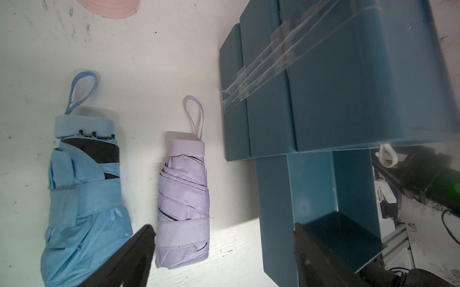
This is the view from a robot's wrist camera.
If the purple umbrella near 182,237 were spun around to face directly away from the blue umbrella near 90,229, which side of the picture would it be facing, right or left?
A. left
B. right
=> B
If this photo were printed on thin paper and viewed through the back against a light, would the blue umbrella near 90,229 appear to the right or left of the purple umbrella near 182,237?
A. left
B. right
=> B
